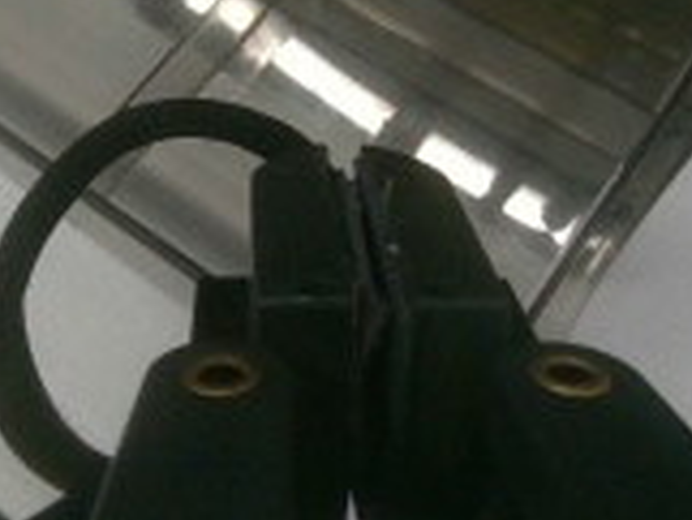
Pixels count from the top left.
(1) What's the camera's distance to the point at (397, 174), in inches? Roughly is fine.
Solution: 4 inches
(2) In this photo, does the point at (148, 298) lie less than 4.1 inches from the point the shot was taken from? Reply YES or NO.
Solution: NO
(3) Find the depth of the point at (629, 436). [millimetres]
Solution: 69 millimetres
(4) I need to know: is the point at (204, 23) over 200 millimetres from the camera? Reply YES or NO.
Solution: YES
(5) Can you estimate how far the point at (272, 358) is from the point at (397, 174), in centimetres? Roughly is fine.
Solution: 4 centimetres
